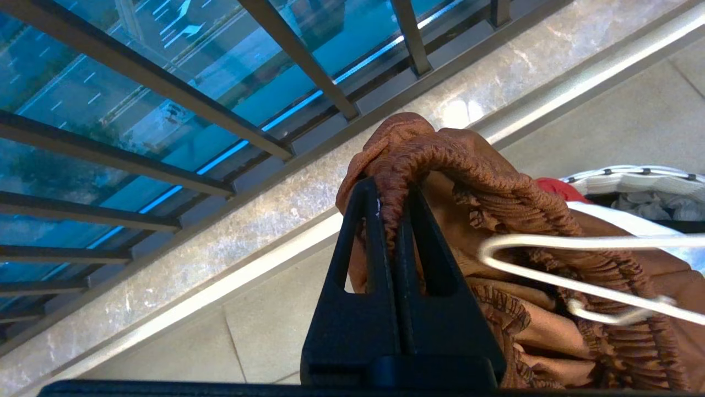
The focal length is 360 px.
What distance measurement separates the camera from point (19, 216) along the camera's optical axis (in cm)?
47.4

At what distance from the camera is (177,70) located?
378 mm

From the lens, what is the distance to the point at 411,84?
57.1 centimetres

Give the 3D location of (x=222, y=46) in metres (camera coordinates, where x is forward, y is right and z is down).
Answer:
(0.382, -0.134, -0.165)

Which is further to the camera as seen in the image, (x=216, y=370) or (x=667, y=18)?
(x=216, y=370)

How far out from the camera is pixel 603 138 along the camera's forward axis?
29.97 inches

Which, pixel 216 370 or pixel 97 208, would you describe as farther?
pixel 216 370

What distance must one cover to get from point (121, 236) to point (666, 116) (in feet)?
3.618

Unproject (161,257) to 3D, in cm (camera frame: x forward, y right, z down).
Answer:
(71.8, -37.5, 11.3)

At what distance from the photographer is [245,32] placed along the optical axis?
1.253 feet

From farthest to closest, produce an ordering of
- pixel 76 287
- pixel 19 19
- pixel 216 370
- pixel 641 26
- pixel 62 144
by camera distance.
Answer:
1. pixel 216 370
2. pixel 76 287
3. pixel 641 26
4. pixel 62 144
5. pixel 19 19

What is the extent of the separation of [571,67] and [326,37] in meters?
0.389

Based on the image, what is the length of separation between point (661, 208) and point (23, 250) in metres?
0.909

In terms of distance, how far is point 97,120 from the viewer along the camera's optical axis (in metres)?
0.384

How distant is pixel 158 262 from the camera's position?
0.723 metres

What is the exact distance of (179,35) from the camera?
34.5 cm

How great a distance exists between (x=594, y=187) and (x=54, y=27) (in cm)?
60.1

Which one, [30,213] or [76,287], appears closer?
[30,213]

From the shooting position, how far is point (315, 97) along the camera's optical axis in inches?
21.59

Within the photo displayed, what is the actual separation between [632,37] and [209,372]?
3.818ft

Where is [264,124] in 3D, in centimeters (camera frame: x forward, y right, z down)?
(54.7, -12.9, -11.6)

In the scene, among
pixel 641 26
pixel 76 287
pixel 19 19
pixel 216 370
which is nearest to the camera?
pixel 19 19

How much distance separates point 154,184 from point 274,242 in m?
0.224
